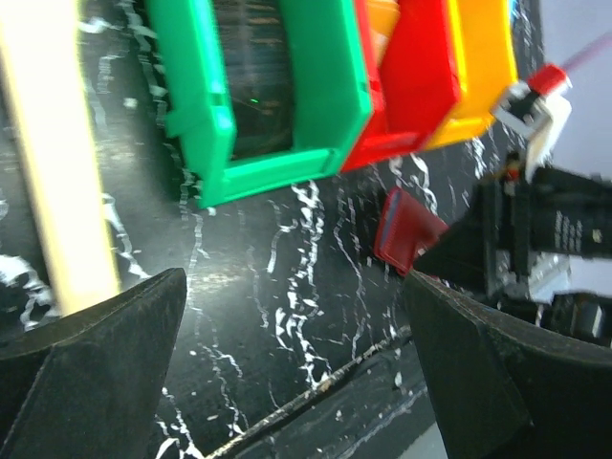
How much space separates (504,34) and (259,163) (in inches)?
12.72

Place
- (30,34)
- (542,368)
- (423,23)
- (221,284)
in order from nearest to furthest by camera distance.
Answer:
1. (542,368)
2. (30,34)
3. (221,284)
4. (423,23)

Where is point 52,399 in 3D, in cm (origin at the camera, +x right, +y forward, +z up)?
(-4.6, 6.8, -3.1)

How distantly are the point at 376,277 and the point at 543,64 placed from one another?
21.26 inches

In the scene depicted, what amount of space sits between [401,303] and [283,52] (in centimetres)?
28.0

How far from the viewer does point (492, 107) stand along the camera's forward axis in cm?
28.6

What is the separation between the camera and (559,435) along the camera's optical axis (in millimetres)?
65

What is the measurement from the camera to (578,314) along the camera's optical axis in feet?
1.444

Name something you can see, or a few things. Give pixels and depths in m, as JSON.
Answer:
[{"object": "cream stick", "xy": [53, 162], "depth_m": 0.189}]

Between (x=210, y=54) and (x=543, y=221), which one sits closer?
(x=210, y=54)

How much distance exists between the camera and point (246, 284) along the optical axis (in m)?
0.295

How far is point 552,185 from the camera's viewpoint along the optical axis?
0.912 feet

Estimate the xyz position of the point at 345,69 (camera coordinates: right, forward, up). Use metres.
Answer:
(0.032, 0.257, 0.113)

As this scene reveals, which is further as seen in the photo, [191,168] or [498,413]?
[191,168]

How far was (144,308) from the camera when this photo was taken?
110mm

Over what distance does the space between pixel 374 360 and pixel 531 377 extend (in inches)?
13.43

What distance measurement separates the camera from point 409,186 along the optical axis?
1.368ft

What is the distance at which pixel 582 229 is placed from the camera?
0.275 m
